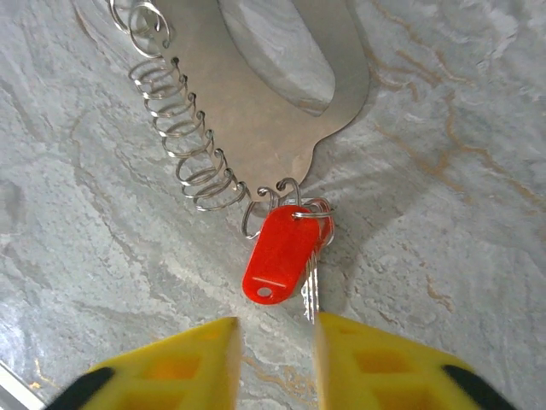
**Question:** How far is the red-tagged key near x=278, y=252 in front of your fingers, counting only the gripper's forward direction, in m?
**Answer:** 0.040 meters.

